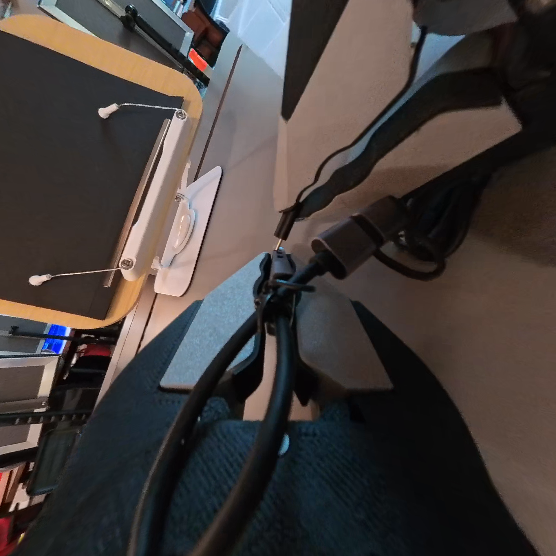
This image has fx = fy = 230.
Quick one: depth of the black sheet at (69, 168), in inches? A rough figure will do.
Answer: 10 inches from the camera.
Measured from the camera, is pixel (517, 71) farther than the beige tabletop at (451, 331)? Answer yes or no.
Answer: No.
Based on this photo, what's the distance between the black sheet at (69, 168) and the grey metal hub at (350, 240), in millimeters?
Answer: Approximately 334 millimeters.
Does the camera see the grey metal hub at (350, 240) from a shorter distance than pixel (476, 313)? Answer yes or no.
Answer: Yes.
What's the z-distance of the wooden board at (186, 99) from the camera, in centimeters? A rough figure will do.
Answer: Around 31 centimeters.
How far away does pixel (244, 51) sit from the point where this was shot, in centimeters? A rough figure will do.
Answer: Roughly 48 centimeters from the viewpoint.
